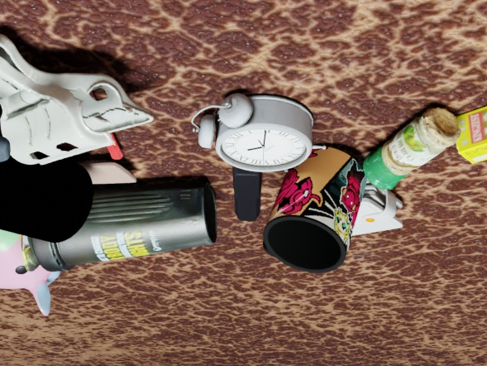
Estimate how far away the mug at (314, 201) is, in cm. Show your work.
Edge pixels: (336, 147), (296, 269)
True size parallel to the image plane ≈ 12.9 cm
Size in pixels = √((336 - 296)² + (269 - 147)²) = 128 px
Focal length ≈ 760 px
Depth = focal length · true size / size in pixels = 760 · 12.9 / 128 = 76.6 cm
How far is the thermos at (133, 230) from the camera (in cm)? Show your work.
Edge pixels: (26, 238), (215, 205)
True size parallel to the image plane ≈ 21.5 cm
Size in pixels = √((215 - 26)² + (238 - 205)²) = 192 px
Depth = focal length · true size / size in pixels = 760 · 21.5 / 192 = 85.1 cm
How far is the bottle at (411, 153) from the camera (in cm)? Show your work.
Edge pixels: (367, 182), (456, 117)
True size parallel to the image plane ≈ 10.6 cm
Size in pixels = √((456 - 367)² + (182 - 117)²) = 110 px
Depth = focal length · true size / size in pixels = 760 · 10.6 / 110 = 73.2 cm
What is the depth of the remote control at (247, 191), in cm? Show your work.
Edge pixels: (247, 170), (244, 221)
True size parallel to the image plane ≈ 5.7 cm
Size in pixels = √((247 - 244)² + (221 - 170)²) = 51 px
Depth = focal length · true size / size in pixels = 760 · 5.7 / 51 = 84.9 cm
